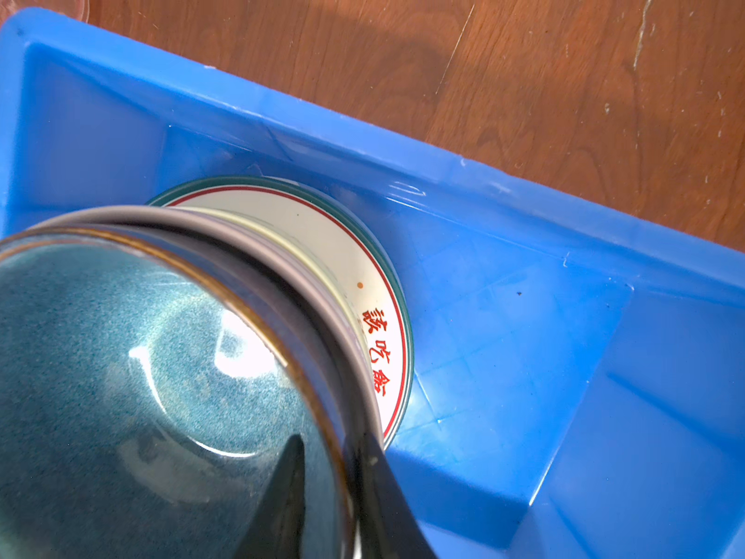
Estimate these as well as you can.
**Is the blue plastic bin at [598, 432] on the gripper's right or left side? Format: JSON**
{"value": "right"}

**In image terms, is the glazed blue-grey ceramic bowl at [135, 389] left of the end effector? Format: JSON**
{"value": true}

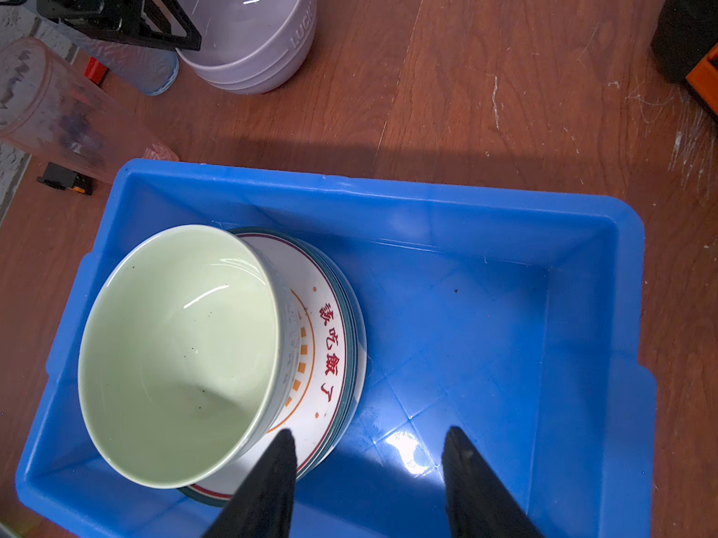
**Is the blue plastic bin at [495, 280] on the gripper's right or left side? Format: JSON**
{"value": "right"}

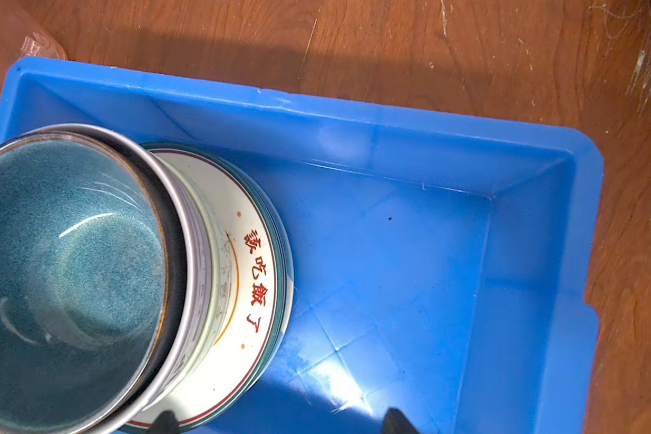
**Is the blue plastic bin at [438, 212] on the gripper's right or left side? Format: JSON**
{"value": "right"}

